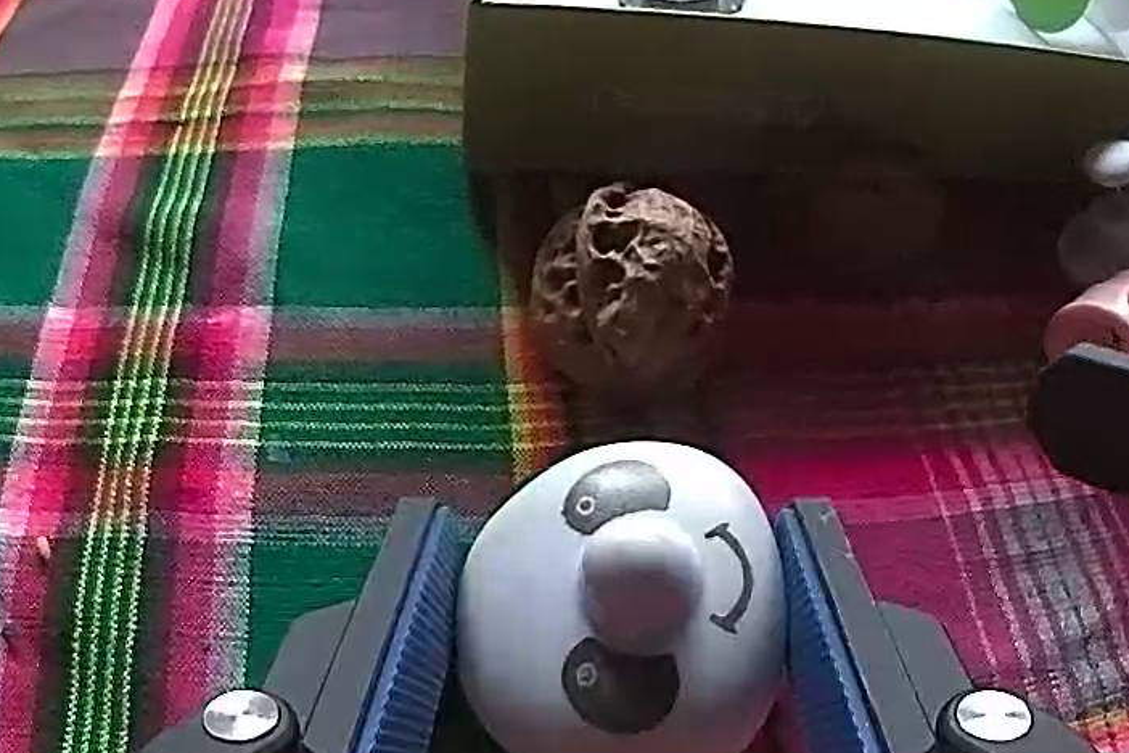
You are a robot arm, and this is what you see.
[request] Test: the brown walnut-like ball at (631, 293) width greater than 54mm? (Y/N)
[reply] N
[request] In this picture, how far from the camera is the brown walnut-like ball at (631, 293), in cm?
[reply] 13.1cm
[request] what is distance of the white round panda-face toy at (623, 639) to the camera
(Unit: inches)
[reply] 4.0in
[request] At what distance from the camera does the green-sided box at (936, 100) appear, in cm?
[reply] 16.9cm
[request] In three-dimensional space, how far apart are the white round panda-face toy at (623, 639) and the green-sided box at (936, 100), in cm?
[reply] 11.3cm
